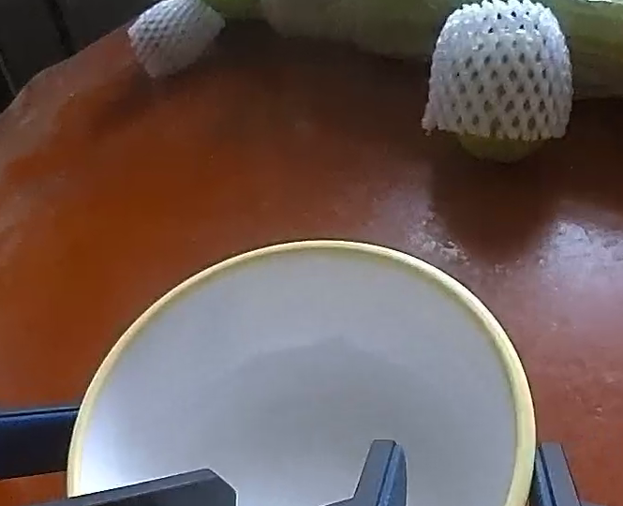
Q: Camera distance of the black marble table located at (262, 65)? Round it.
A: No black marble table in this image.
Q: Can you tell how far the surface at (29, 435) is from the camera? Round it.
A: 14 cm.
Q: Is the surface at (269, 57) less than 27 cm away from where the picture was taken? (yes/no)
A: No.
